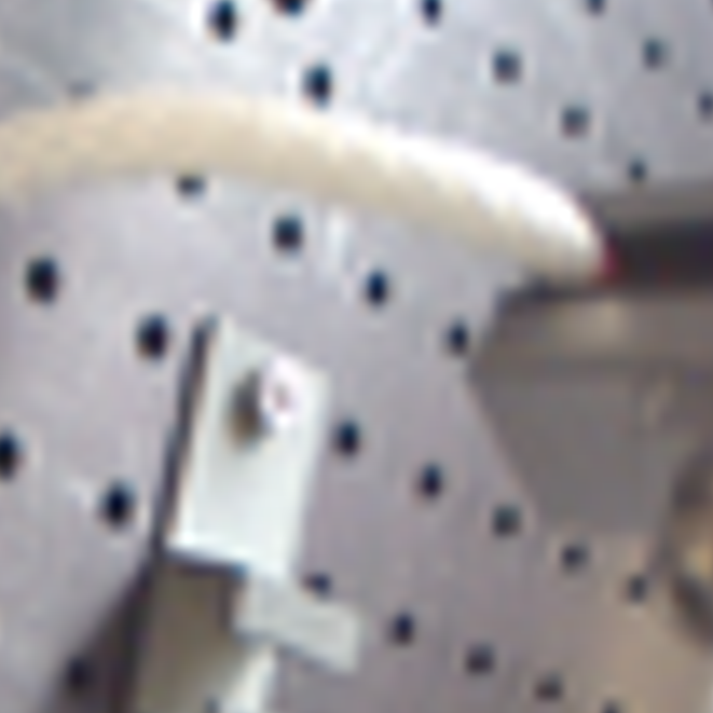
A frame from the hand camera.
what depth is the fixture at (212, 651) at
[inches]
10.4 inches.
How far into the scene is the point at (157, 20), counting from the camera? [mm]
264 millimeters.
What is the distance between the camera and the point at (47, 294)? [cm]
25.7 centimeters.
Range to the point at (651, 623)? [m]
0.358 meters.
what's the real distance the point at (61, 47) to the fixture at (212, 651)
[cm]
8.7 centimeters.
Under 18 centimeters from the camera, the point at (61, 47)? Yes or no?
No.
